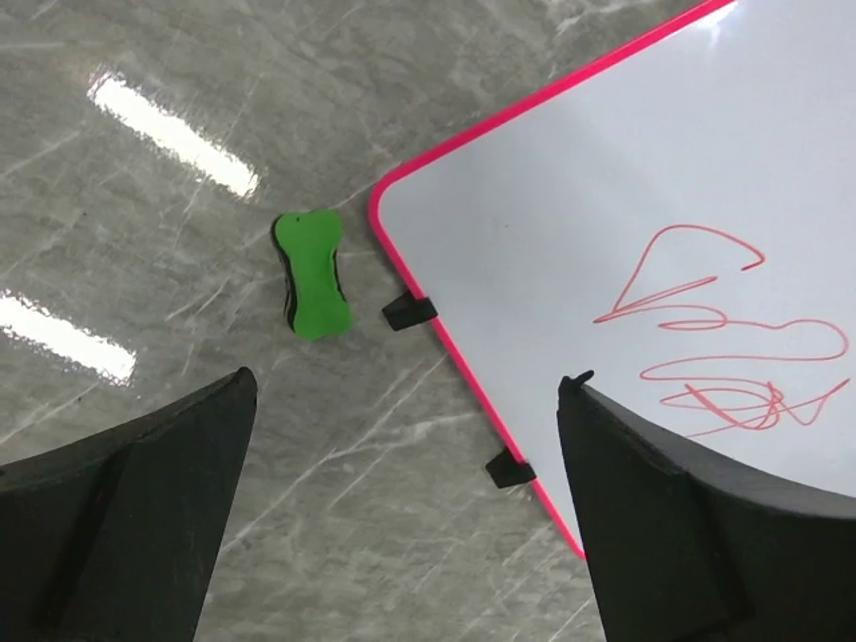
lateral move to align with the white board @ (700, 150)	Right 13.6 cm
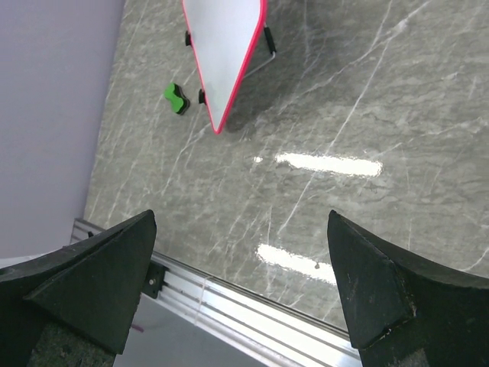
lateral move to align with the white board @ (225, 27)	Left 3.4 cm
